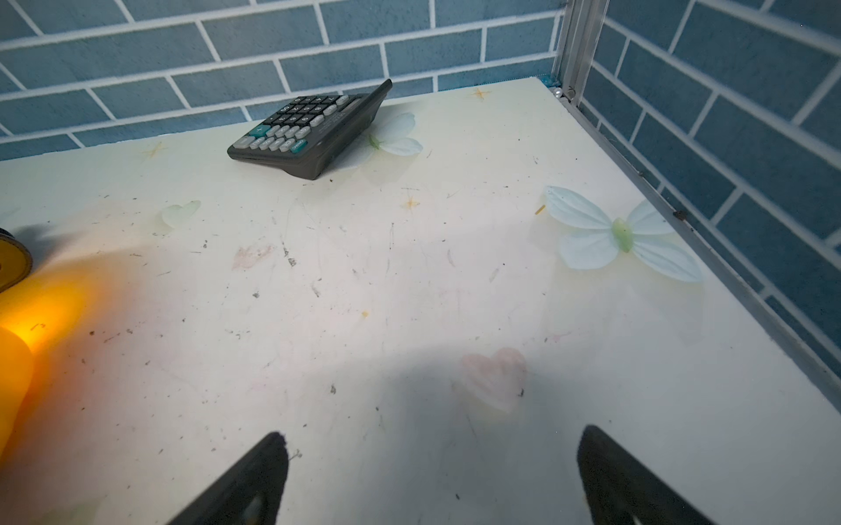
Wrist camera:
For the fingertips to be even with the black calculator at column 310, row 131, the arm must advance 10.0 inches.
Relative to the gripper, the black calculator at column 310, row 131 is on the left.
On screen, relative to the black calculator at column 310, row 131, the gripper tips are lower.
